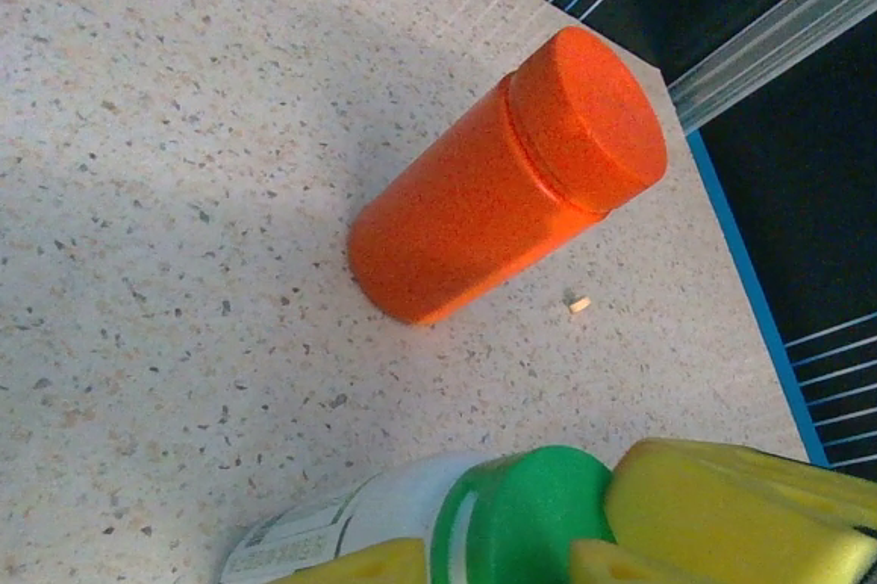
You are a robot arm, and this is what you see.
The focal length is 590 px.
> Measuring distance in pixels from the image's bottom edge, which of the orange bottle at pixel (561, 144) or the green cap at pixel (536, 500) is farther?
the orange bottle
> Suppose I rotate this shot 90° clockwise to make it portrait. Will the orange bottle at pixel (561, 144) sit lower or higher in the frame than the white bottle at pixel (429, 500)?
lower
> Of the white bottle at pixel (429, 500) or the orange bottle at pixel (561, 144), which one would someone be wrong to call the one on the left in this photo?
the orange bottle
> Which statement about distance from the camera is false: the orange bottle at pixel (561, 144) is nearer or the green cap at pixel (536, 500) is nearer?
the orange bottle is nearer
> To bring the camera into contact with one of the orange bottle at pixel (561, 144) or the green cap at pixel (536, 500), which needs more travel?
the orange bottle
